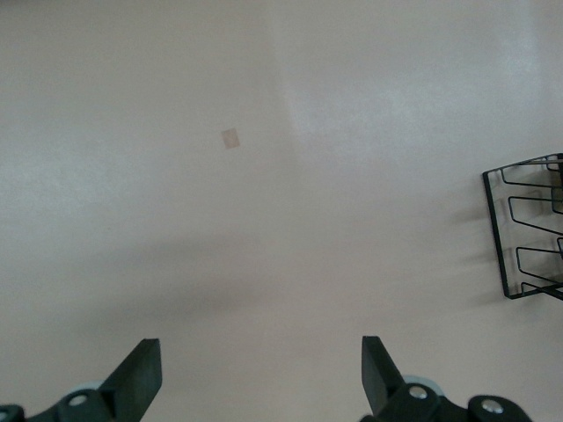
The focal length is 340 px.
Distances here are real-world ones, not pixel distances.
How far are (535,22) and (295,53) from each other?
38.4 cm

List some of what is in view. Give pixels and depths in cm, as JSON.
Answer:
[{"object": "holder", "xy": [525, 230], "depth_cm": 57.6}]

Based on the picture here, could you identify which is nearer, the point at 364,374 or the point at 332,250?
the point at 364,374

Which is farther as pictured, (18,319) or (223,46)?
(18,319)

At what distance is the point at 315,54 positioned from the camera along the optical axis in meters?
0.54

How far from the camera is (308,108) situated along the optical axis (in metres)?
0.55

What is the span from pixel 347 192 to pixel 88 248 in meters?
0.44

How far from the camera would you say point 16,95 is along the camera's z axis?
0.54 metres

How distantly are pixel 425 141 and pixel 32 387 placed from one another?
797 mm

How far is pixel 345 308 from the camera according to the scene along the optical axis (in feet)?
1.93

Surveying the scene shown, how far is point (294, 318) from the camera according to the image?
58.9 cm

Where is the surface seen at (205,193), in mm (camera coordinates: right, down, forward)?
(-130, -35, 561)

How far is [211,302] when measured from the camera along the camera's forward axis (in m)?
0.58

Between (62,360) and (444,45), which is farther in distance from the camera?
(62,360)

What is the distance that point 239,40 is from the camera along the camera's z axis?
1.750 ft

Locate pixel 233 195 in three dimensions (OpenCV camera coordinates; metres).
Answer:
(-0.084, -0.032, 0.563)

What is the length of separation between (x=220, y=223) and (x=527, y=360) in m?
0.60

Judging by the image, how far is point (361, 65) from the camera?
54.1 cm
